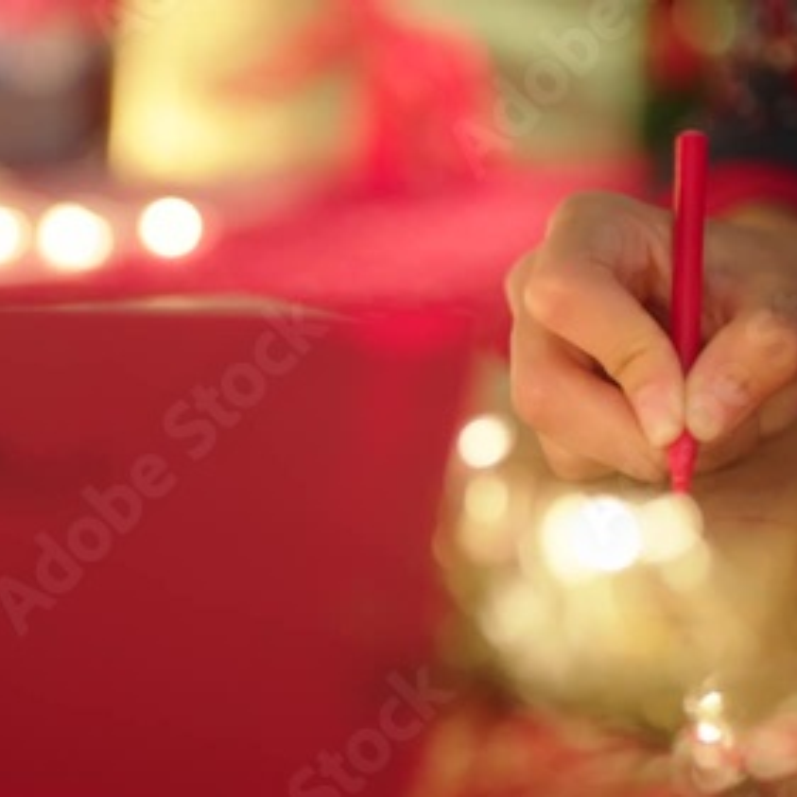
- Tell me how far it is between the red pen seen at <687, 279> and the spot at <650, 540>.
- approximately 87 mm
- Estimate how far from the lens the red pen seen at <687, 279> is.
- approximately 925 mm
- From the viewpoint of this shot, is the spot at <650, 540> under 580 mm away? Write 1 for yes and 0 for no.
- 0
- How far are the spot at <248, 528> and the spot at <682, 449> from each other?
- approximately 144 mm
- How far does the spot at <682, 449> lie from the point of view of this shot?
- approximately 925 mm
- What's the camera's distance to the spot at <248, 528>?
- approximately 897 mm
